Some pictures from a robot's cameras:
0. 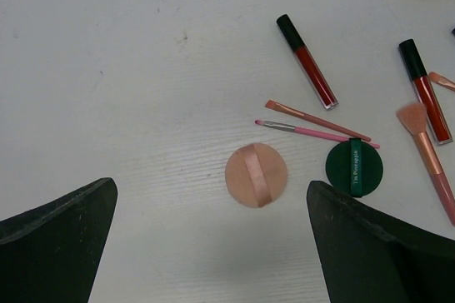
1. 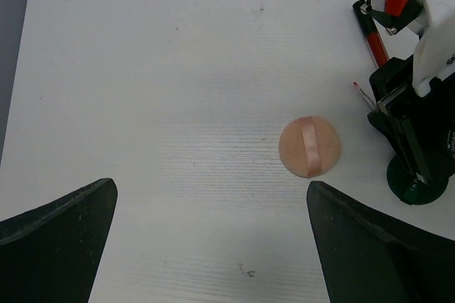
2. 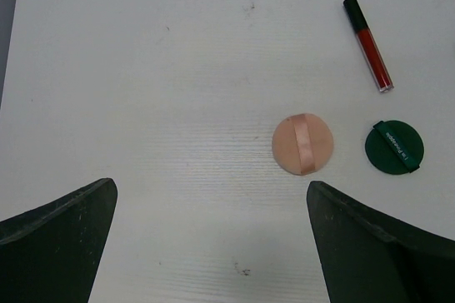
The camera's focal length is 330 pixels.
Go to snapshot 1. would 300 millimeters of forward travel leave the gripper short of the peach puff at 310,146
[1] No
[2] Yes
[1]

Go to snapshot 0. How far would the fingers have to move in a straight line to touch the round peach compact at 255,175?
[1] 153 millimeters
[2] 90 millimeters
[1]

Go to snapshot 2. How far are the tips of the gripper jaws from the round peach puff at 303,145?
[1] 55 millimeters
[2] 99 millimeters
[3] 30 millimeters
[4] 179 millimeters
[4]

